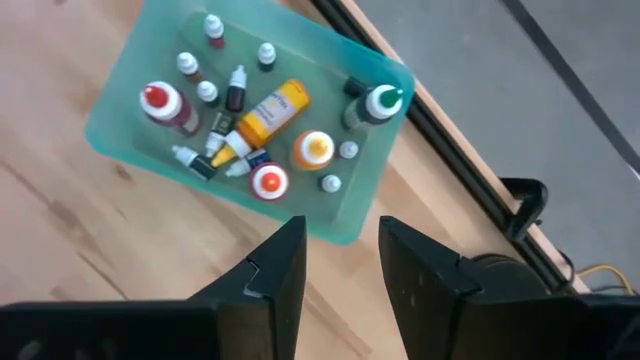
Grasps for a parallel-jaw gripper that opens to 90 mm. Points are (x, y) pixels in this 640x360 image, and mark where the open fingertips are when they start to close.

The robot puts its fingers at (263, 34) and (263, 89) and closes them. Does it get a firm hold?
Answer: No

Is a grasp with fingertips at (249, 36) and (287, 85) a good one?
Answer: Yes

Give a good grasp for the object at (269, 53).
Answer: [[247, 59], [283, 64]]

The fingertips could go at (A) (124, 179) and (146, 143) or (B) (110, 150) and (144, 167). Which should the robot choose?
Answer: A

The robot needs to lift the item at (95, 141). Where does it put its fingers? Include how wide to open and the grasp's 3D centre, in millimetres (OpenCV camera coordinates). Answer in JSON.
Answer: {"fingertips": [[114, 172], [139, 145]], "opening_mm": 33, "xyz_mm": [-177, -18, 298]}

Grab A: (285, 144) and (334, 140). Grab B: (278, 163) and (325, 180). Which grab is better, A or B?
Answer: A

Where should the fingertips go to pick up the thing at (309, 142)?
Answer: [[294, 126], [325, 177]]

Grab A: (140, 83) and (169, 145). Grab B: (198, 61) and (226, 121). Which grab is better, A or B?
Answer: A

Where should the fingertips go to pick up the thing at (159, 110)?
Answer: [[146, 132], [192, 86]]

